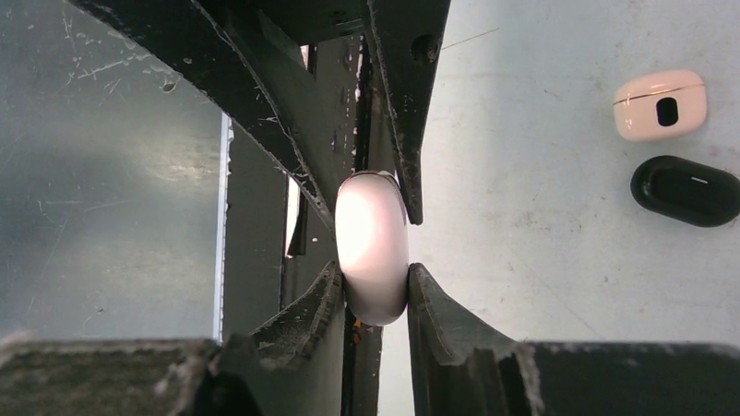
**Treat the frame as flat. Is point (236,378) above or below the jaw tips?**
Point (236,378) appears below the jaw tips in the frame.

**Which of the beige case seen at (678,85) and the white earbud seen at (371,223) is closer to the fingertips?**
The white earbud is closer.

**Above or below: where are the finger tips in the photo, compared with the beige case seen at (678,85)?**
The finger tips appear below the beige case seen at (678,85) in the photo.

